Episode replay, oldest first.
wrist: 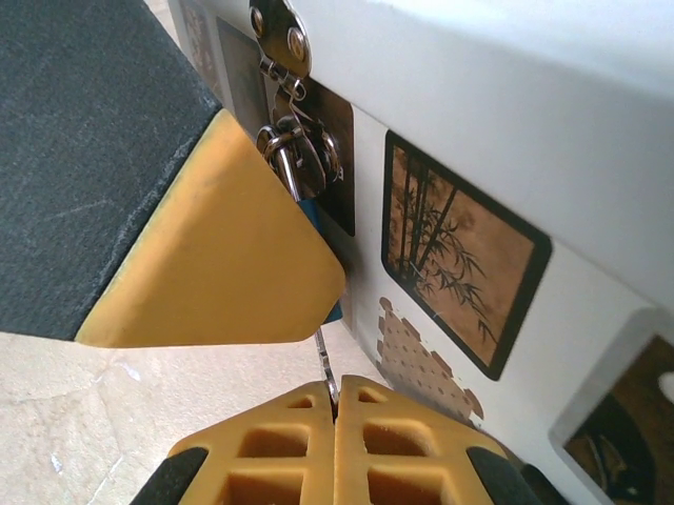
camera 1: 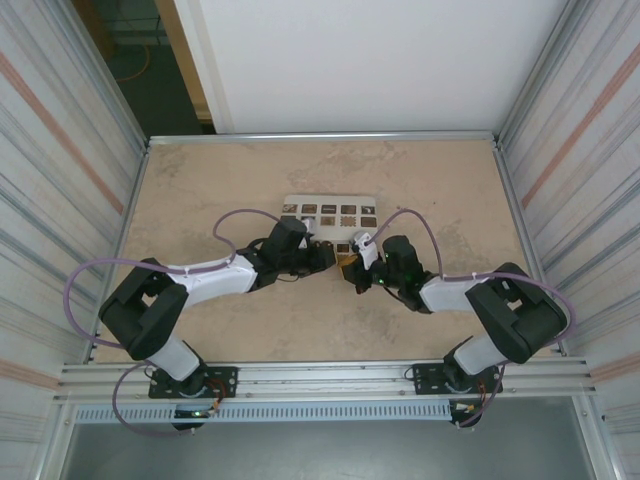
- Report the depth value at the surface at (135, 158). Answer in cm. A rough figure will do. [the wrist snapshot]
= 6
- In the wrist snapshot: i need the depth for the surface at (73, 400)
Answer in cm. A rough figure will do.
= 20
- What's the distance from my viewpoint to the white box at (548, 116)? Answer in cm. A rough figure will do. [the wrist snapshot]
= 4
